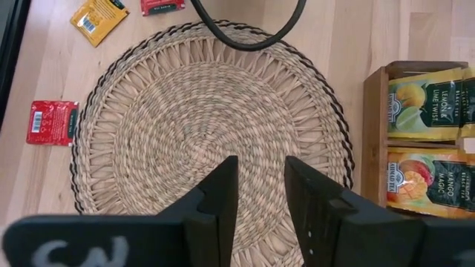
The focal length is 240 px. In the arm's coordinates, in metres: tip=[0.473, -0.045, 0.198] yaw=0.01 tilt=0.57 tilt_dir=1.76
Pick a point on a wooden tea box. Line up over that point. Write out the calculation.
Wooden tea box: at (382, 134)
Spot straight below the gripper: (261, 177)
Offset right in the picture ≈ 0.128 m
Offset up in the picture ≈ 0.045 m
Picture right, in the arm's axes = (cos(yaw), sin(yaw)) = (cos(0.01), sin(0.01)) = (1.000, 0.010)
Picture up, in the arm's axes = (-sin(yaw), cos(yaw)) = (-0.010, 1.000)
Move = offset right × picture right + offset up × picture up = 0.128 × (1.000, 0.010) + 0.045 × (-0.010, 1.000) = (0.128, 0.046) m
New position = tip + move = (0.473, -0.045) + (0.128, 0.046) = (0.601, 0.001) m
Length of the move = √(0.128² + 0.046²) = 0.136 m
Lined up already (within 0.02 m)? 0.136 ≥ 0.02, so no
